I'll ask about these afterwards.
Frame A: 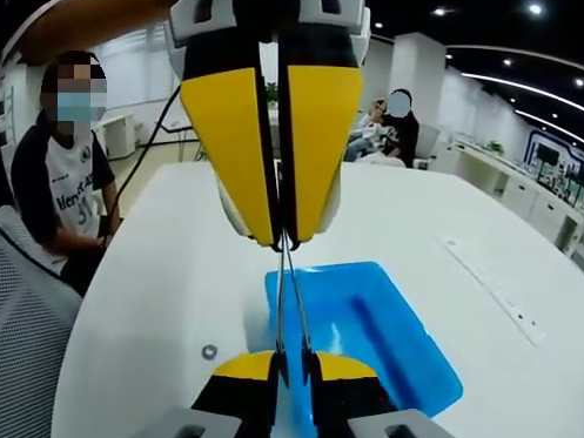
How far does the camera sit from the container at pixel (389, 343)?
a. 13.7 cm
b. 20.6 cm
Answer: b.
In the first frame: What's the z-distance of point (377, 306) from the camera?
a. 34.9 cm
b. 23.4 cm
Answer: b.
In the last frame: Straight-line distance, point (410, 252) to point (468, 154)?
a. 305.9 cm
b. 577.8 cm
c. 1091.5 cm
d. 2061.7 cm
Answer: a.
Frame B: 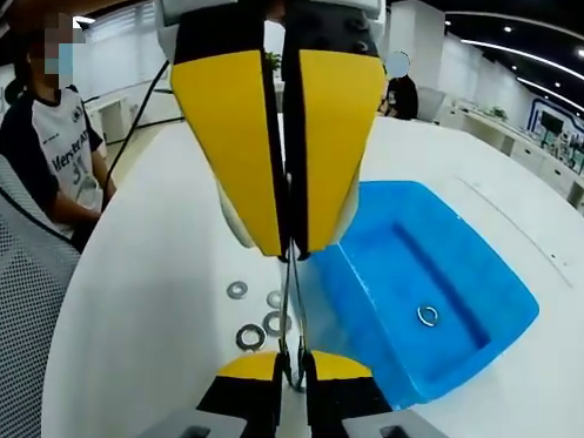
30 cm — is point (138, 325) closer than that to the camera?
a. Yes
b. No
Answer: a.
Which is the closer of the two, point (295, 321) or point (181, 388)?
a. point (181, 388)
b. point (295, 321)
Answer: a.
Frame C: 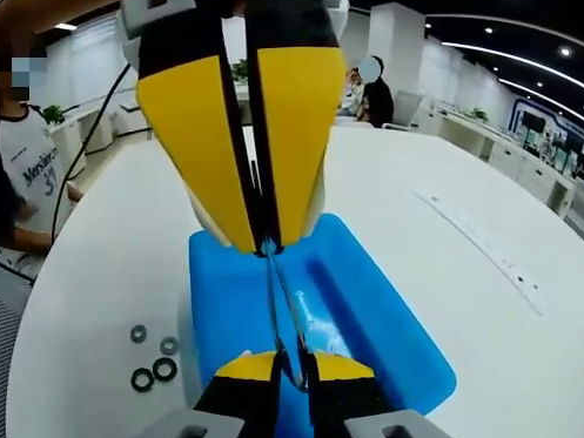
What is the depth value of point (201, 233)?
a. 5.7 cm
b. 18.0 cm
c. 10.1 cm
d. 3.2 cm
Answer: b.
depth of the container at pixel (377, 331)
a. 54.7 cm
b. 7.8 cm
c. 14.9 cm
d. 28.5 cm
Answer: c.
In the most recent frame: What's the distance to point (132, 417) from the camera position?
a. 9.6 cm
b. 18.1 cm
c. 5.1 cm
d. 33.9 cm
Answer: a.
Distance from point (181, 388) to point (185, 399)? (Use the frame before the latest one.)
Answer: 0.7 cm.
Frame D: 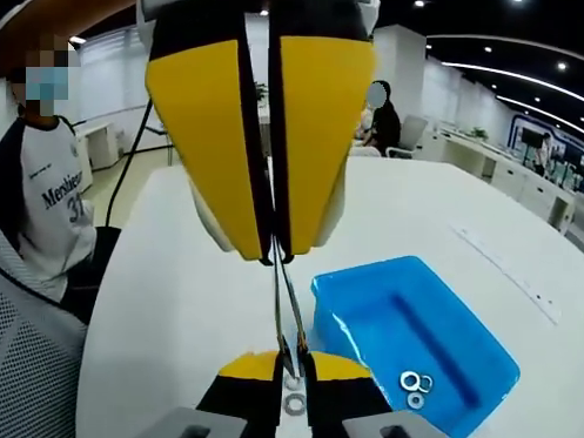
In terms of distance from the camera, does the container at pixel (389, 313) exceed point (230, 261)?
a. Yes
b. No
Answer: b.
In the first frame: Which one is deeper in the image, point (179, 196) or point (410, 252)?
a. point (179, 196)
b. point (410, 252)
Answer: a.
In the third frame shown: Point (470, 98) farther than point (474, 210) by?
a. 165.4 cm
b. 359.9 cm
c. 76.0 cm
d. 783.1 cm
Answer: b.
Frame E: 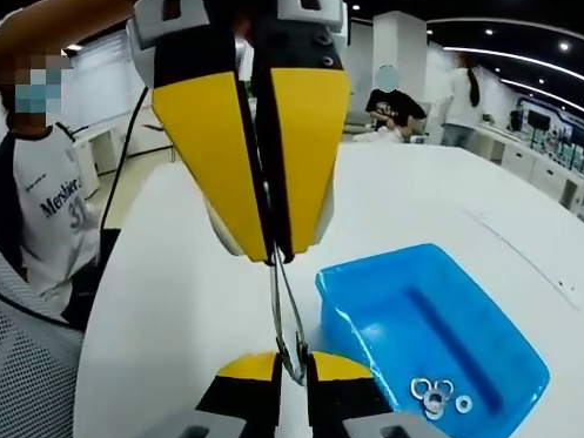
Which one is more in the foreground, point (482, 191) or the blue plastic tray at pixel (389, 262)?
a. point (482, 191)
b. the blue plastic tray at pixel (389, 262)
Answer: b.
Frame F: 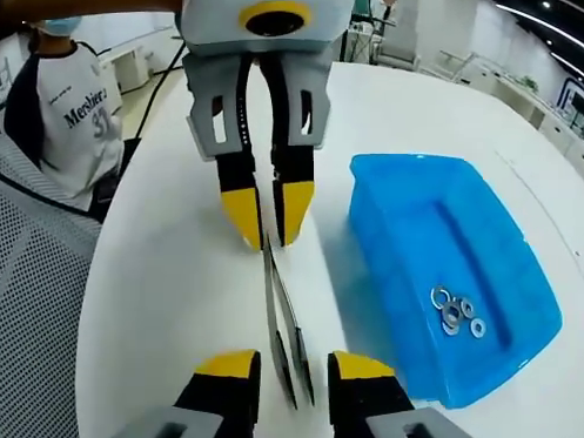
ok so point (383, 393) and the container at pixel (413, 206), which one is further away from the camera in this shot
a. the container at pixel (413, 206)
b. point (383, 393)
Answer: a.
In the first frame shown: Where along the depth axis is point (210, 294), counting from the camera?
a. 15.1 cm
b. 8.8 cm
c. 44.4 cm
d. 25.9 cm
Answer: d.
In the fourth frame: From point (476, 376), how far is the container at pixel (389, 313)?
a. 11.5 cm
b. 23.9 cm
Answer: a.
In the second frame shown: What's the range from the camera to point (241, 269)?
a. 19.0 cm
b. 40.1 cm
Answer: a.
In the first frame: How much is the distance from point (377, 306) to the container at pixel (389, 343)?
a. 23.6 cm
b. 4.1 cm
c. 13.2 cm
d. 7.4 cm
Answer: b.
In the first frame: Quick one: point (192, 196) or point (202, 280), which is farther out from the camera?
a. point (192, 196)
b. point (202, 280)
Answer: a.
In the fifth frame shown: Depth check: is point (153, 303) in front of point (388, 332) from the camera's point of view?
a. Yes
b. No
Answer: b.
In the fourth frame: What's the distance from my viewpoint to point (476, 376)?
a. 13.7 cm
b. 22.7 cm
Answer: a.
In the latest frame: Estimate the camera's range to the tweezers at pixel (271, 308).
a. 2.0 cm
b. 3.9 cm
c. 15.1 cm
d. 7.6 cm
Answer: c.
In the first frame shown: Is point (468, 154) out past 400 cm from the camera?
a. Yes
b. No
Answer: b.
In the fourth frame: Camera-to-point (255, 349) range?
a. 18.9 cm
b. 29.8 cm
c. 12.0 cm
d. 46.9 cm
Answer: a.
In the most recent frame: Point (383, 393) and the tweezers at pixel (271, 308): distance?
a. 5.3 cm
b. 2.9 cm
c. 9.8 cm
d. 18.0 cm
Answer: c.
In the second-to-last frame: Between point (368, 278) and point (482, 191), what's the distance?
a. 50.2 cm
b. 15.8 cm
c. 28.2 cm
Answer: a.
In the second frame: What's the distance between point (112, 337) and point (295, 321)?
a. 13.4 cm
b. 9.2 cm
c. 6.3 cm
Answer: a.
